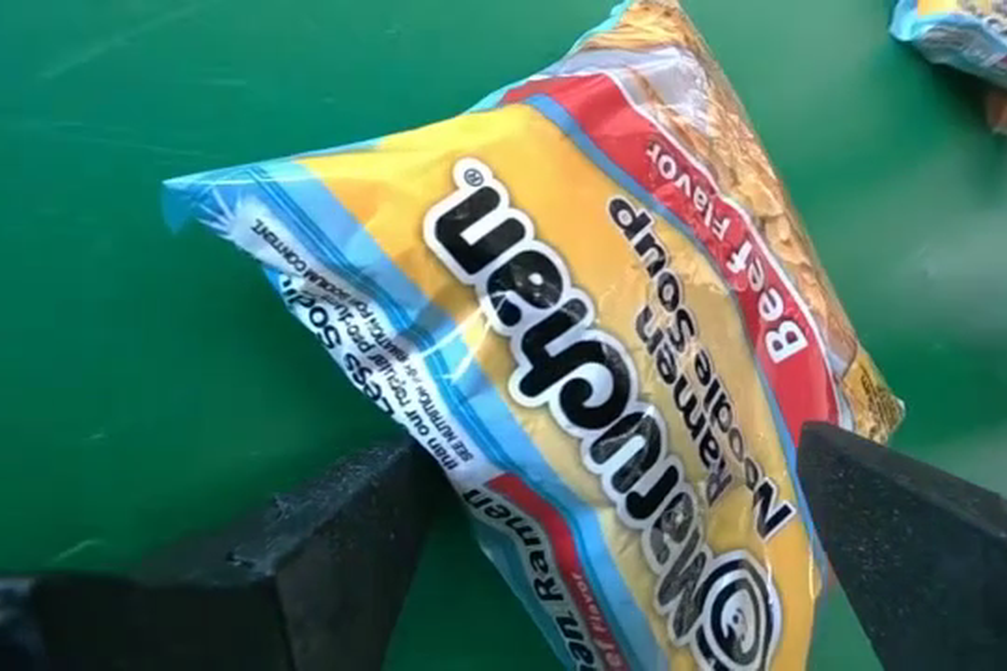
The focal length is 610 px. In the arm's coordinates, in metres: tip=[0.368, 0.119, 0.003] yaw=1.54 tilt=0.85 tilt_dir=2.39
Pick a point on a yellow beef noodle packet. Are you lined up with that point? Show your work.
Yellow beef noodle packet: pixel (579, 355)
Spot straight below the gripper: (620, 446)
Gap right in the image ~ -0.023 m
Gap up in the image ~ 0.010 m
Image right, in the arm's axes = (cos(yaw), sin(yaw)) = (cos(1.54), sin(1.54)) = (0.031, 1.000)
Image up, in the arm's axes = (-sin(yaw), cos(yaw)) = (-1.000, 0.031)
Move = gap right * image right + gap up * image up = -0.023 * (0.031, 1.000) + 0.010 * (-1.000, 0.031) = (-0.011, -0.023) m
Target = tip + move = (0.368, 0.119) + (-0.011, -0.023) = (0.357, 0.096) m
Length of the move = sqrt((-0.011)**2 + (-0.023)**2) = 0.025 m
Lined up (within 0.02 m)? 0.025 >= 0.02, so no
